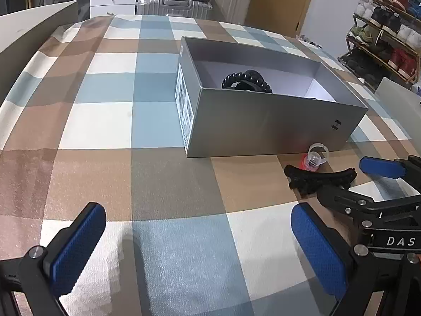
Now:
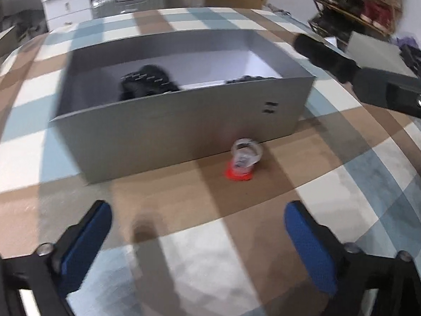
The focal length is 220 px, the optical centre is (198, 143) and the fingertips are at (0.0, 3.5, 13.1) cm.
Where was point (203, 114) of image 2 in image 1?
[297, 117]
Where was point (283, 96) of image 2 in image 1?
[346, 119]
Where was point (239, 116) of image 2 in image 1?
[315, 126]
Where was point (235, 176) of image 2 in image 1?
[307, 172]
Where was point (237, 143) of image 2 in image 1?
[314, 145]
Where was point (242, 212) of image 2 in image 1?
[312, 199]
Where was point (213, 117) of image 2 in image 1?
[302, 121]
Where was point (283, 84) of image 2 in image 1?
[348, 109]
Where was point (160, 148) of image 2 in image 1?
[259, 138]
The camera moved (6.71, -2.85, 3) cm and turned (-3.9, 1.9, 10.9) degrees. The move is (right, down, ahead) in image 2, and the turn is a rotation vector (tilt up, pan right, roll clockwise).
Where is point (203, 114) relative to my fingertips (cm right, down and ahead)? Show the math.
In image 1: (297, 117)
Lens distortion: too large to triangulate
Depth by eye ~ 13.4 cm
Right of the camera = (x - centre x) * depth / focal length = (203 - 198) * 13.4 / 220 = 0.3 cm
Down from the camera = (y - centre y) * depth / focal length = (114 - 143) * 13.4 / 220 = -1.8 cm
From the fingertips = (right, down, depth) - fingertips = (0.3, -1.8, 13.4) - (0.0, 3.5, 13.1) = (0.3, -5.3, 0.3) cm
Between the fingers? no
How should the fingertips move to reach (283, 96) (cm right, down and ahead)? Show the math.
In image 1: (346, 119)
Lens distortion: too large to triangulate
Depth by eye ~ 14.9 cm
Right of the camera ~ 6.2 cm
Down from the camera ~ -3.4 cm
From the fingertips = (right, down, depth) - fingertips = (6.2, -3.4, 14.9) - (0.0, 3.5, 13.1) = (6.2, -6.9, 1.8) cm
Between the fingers? no
